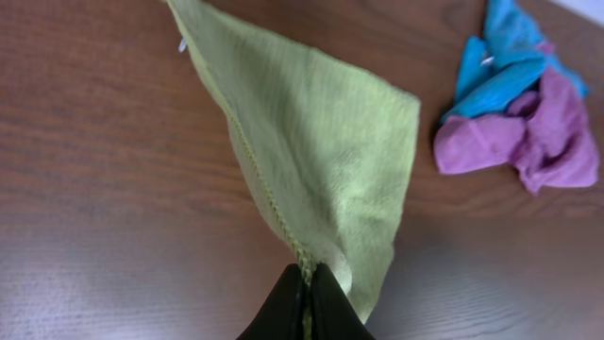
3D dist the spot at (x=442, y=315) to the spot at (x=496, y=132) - 9.4 inches.
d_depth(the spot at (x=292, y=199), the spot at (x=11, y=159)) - 3.4 inches.
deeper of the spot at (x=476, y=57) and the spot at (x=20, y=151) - The spot at (x=476, y=57).
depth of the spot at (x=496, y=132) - 14.4 inches.
